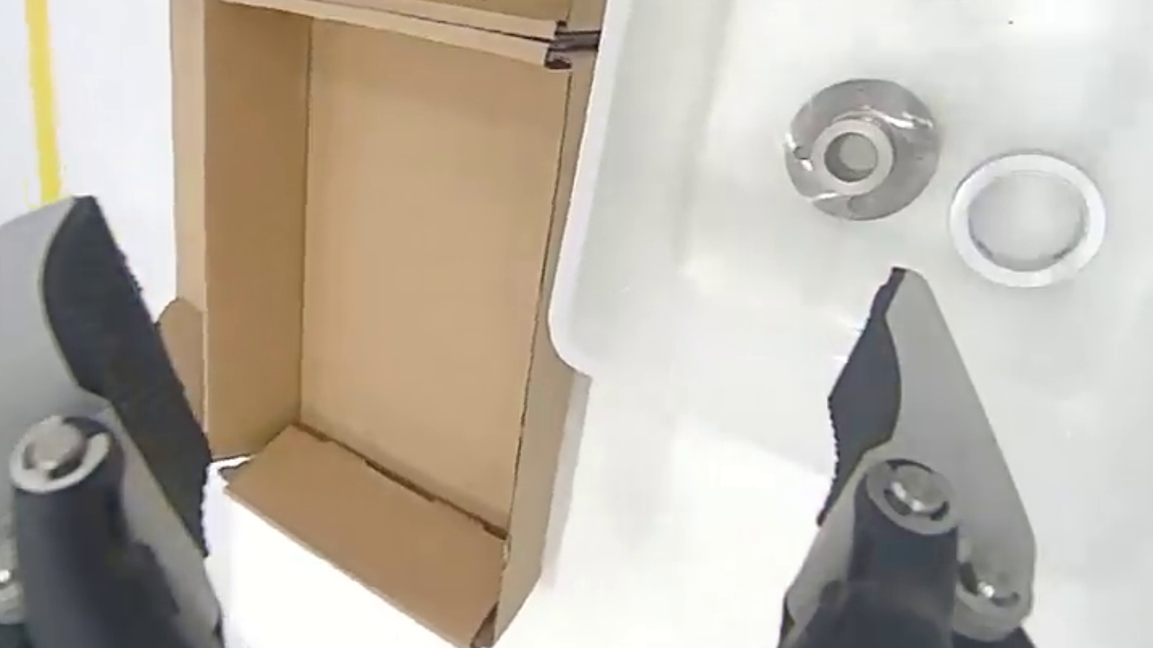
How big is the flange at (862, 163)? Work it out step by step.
True span ≈ 5.4 cm
Edges: (862, 79), (862, 220)
Span in pixels = 220 - 79 = 141 px
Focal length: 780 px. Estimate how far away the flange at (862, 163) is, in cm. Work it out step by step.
Distance from the camera = focal length * true span / span in pixels = 780 * 5.4 / 141 = 29.9 cm
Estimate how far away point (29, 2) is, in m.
1.831
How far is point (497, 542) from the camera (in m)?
0.450
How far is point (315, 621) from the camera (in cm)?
60.0
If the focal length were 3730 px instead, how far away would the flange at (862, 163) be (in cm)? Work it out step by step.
Distance from the camera = focal length * true span / span in pixels = 3730 * 5.4 / 141 = 142.9 cm
